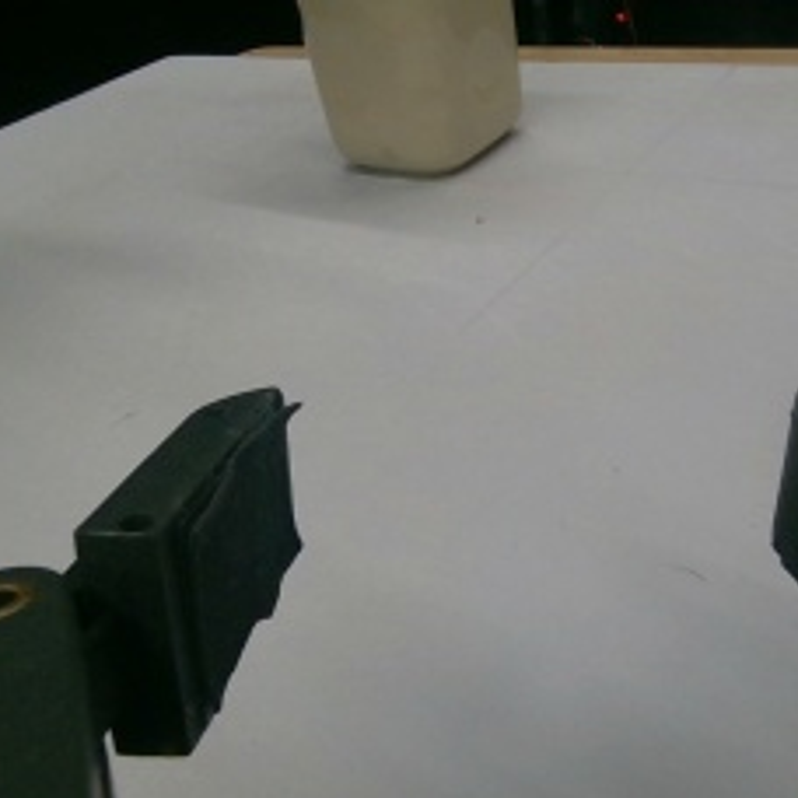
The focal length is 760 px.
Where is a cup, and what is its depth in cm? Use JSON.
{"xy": [421, 89], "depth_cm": 33.3}
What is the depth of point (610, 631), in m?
0.16
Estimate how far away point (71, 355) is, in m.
0.29
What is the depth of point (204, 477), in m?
0.08
